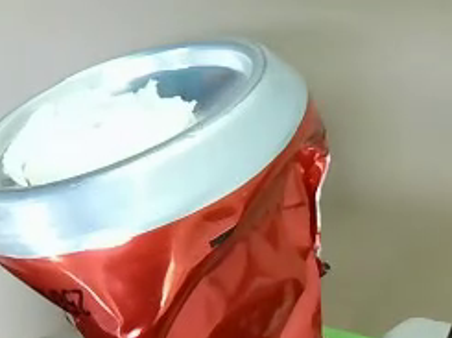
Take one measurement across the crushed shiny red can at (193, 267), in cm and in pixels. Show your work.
Actual size: about 4.5 cm
Edges: (22, 279), (318, 260)
Apparent size = sqrt((318 - 22)^2 + (279 - 260)^2) = 297 px
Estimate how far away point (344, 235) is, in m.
0.17
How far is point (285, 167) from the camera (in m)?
0.10
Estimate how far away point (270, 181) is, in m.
0.10
